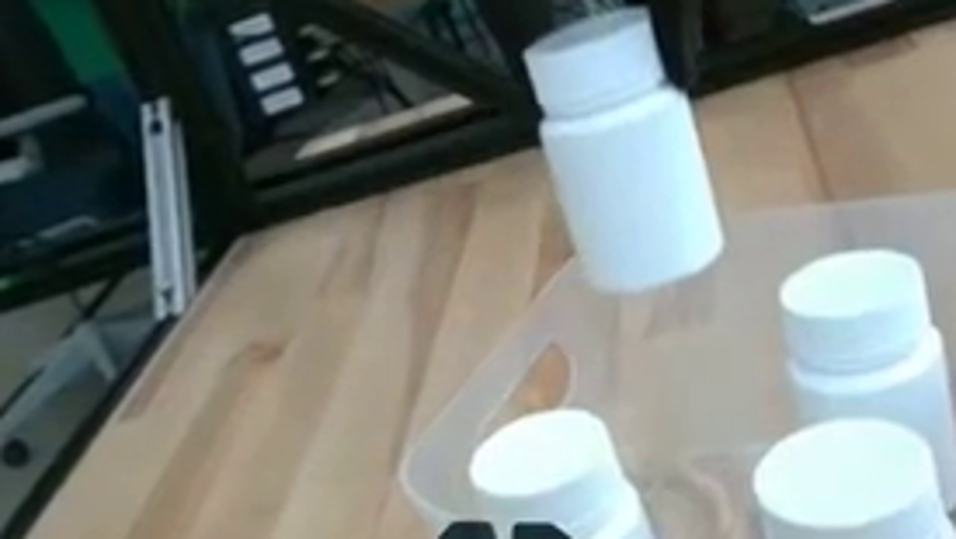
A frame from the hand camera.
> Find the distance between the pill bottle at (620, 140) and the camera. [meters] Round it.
Somewhere near 0.29 meters.
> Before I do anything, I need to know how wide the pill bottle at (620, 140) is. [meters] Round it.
Best guess: 0.04 meters.
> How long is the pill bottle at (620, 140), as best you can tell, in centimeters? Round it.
Probably 7 centimeters.
